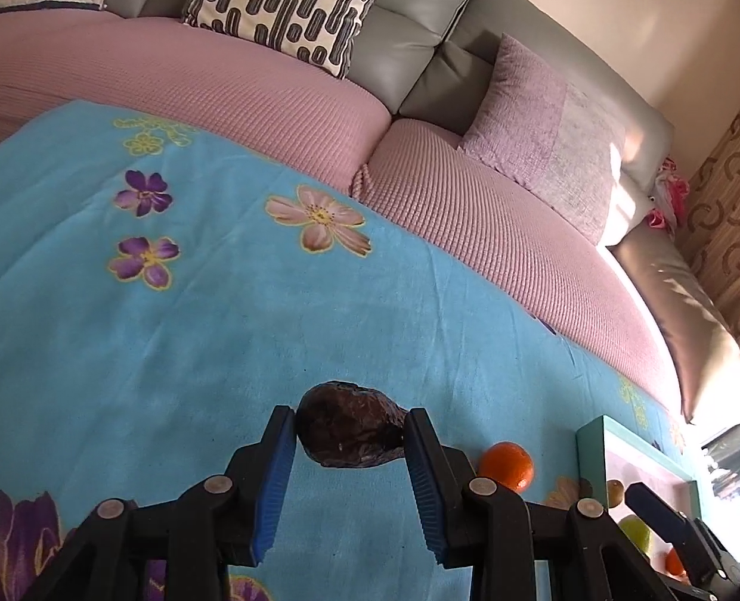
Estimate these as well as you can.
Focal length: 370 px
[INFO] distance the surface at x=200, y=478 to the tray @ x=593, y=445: 29 cm
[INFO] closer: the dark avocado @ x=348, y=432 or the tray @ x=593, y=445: The dark avocado
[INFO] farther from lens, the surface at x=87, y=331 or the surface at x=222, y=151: The surface at x=222, y=151
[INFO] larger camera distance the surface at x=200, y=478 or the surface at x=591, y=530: The surface at x=200, y=478
